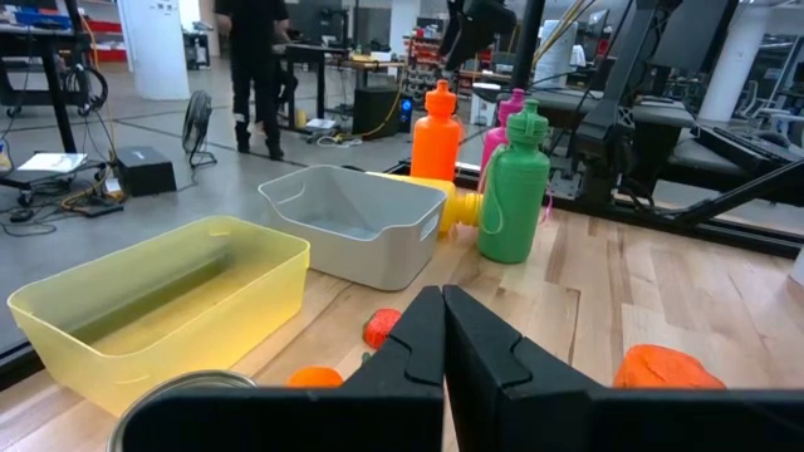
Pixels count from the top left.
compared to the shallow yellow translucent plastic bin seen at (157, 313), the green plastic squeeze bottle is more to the right in this shot.
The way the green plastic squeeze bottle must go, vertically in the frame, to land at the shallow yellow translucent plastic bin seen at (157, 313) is down.
